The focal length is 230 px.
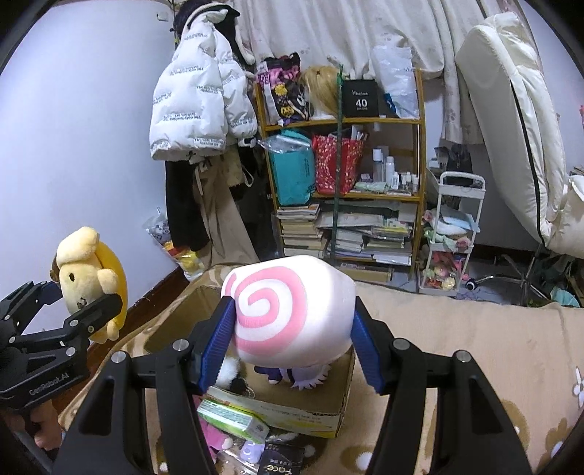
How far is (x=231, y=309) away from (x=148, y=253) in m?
1.230

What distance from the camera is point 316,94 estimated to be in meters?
0.812

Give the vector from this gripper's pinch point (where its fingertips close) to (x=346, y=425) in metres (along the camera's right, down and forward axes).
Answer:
(0.071, 0.200, 0.084)

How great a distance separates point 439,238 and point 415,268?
335mm

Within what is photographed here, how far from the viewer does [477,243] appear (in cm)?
102.4

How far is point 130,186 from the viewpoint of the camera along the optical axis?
0.916 m

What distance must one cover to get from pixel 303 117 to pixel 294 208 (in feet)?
1.380

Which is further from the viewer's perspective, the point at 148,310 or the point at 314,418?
the point at 148,310

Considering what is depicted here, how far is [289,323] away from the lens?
9.2cm

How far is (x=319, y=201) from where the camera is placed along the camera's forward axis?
40.91 inches

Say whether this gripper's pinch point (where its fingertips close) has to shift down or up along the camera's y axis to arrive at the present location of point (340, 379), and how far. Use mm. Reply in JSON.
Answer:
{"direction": "down", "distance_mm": 158}

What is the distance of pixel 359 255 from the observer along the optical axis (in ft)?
3.486

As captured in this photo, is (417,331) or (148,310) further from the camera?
(148,310)

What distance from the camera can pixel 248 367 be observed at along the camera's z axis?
31.1 centimetres

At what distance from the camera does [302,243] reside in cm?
113.2

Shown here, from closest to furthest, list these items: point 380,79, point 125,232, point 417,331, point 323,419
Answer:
point 323,419 < point 417,331 < point 380,79 < point 125,232

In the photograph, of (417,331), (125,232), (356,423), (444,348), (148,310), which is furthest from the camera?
(148,310)

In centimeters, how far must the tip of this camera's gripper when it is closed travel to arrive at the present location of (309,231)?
96.0

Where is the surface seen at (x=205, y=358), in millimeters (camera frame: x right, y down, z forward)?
(-30, 41, 68)

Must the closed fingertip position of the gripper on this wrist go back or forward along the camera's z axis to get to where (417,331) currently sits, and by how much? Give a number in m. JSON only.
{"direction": "forward", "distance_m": 0.196}

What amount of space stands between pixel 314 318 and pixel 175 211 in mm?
1022

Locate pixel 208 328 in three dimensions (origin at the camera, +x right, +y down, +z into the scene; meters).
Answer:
(-0.034, 0.035, 0.083)

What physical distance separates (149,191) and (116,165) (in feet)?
0.790

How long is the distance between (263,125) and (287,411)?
99.8 cm

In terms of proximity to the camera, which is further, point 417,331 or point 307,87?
point 307,87

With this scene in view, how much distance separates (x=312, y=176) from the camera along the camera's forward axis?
0.956 metres

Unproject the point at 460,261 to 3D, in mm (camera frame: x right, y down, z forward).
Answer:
(932, 101, 981)
